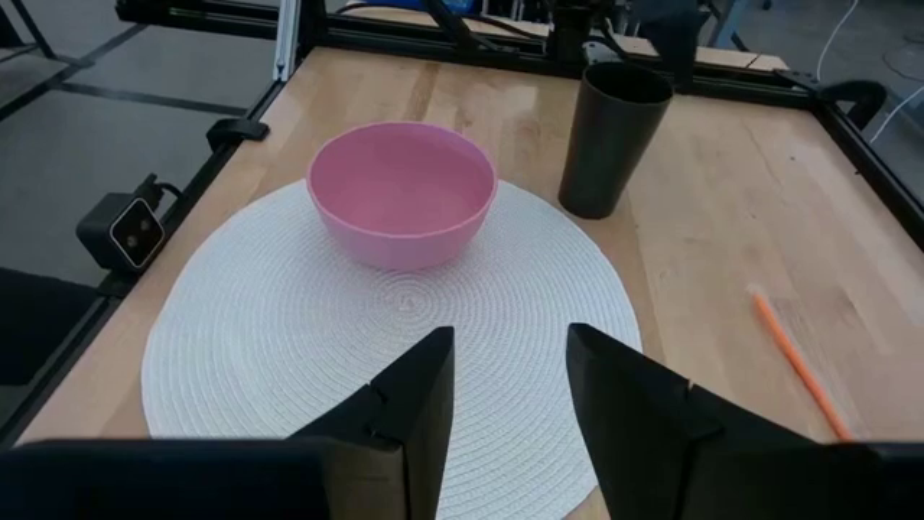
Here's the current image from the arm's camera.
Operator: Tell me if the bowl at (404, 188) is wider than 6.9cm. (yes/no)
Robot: Yes
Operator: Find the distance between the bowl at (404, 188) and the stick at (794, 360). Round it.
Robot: 35cm
